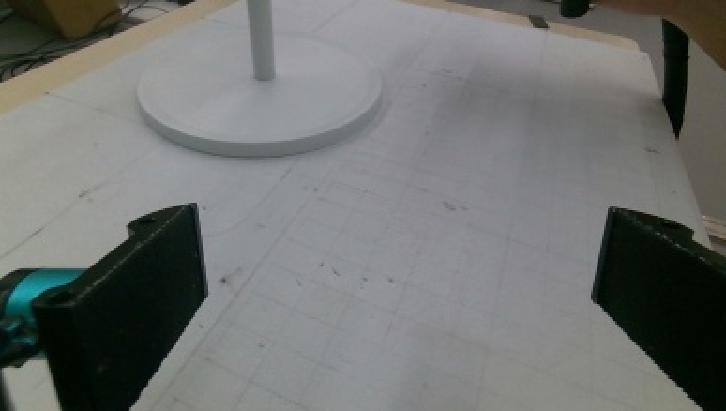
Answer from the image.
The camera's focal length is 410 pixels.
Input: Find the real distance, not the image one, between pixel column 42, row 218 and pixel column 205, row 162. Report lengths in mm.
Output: 100 millimeters.
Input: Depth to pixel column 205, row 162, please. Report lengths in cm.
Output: 28.4 centimeters.
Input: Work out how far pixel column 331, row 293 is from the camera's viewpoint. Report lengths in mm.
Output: 215 millimeters.
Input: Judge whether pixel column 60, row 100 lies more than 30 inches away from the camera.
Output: Nope.
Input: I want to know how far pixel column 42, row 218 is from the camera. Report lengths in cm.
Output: 23.6 centimeters.
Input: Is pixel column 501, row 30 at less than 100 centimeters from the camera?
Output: Yep.
